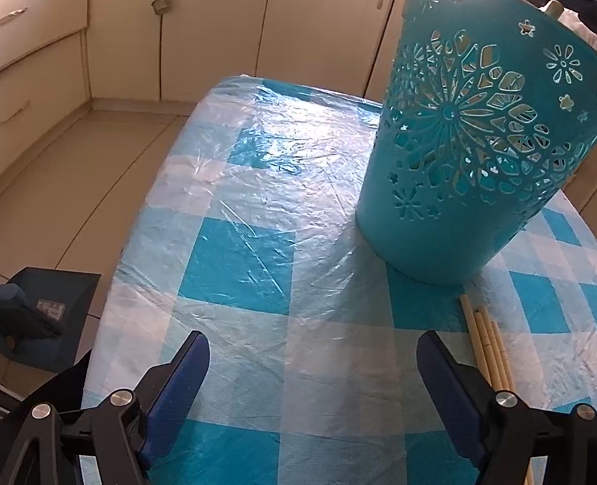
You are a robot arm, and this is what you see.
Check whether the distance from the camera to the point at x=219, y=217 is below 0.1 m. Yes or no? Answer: No
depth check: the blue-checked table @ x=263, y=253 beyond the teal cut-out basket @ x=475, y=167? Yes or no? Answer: Yes
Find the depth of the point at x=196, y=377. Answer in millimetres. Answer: 101
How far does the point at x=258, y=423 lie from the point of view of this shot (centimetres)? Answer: 10.9
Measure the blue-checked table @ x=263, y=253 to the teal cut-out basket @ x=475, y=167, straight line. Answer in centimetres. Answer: 11.6
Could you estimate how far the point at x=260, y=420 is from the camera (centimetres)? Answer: 11.0
